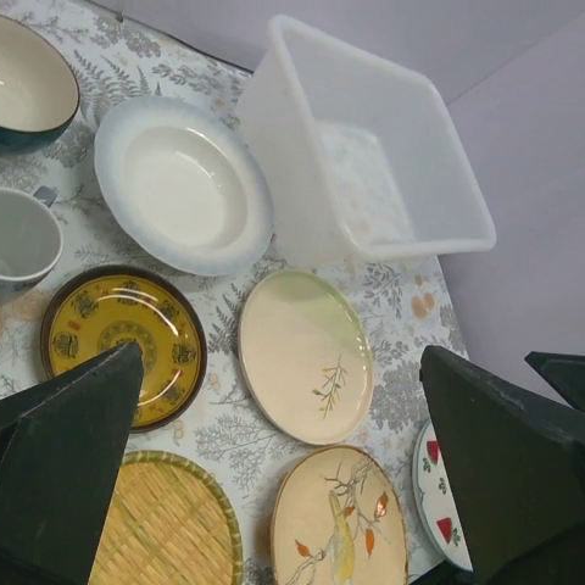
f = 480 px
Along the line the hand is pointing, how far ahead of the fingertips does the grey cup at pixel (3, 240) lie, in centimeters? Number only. 17.3
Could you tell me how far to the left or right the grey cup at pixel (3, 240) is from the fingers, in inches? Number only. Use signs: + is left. 8.2
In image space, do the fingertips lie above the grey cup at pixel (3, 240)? no
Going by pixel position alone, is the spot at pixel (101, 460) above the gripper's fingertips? no
